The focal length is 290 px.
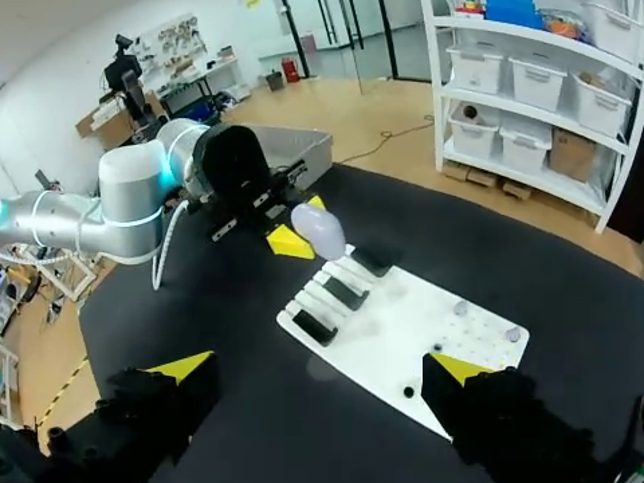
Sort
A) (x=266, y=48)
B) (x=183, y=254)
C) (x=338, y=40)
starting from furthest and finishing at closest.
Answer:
(x=266, y=48) → (x=338, y=40) → (x=183, y=254)

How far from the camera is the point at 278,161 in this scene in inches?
27.52

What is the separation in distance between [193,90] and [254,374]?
4.217 m

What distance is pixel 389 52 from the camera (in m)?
2.948

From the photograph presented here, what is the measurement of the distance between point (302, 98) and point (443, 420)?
376.0 centimetres

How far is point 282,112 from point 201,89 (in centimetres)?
150.4

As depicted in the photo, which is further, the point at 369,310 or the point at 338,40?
the point at 338,40

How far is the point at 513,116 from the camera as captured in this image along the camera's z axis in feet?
4.114

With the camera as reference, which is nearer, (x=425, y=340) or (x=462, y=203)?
(x=425, y=340)

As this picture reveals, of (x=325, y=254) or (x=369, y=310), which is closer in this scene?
(x=325, y=254)

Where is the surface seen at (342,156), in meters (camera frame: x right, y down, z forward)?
(0.155, -0.654, 2.105)

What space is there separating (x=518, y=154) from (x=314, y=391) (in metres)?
1.579

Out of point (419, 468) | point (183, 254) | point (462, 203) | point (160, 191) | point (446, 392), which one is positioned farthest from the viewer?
point (183, 254)

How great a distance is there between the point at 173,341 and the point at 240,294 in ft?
0.452

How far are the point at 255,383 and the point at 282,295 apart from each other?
132 mm

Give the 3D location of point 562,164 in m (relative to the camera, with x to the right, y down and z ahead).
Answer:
(1.378, -0.476, 1.153)

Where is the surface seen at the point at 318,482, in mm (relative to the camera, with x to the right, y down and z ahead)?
(-6, 254, 220)

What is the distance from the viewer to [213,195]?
11.53 inches

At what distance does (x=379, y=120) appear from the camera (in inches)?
94.55

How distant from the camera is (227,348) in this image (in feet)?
1.183

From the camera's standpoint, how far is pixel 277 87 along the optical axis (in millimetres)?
3942

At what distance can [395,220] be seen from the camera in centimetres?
45.2

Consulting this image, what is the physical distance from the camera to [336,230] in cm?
23.1
